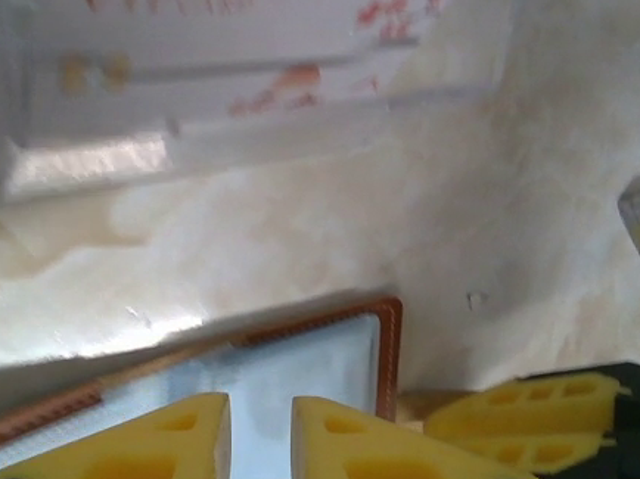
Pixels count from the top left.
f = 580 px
The distance from the camera to point (x=440, y=243) exceeds that to the card holder near (x=295, y=345) by 0.041 metres.
In this image, the depth of point (x=332, y=123) is roughly 0.163 metres.
When point (x=5, y=151) and point (x=631, y=142) are compared by camera distance, the farther is point (x=631, y=142).
Point (x=584, y=360) sits 0.292 metres from the camera.
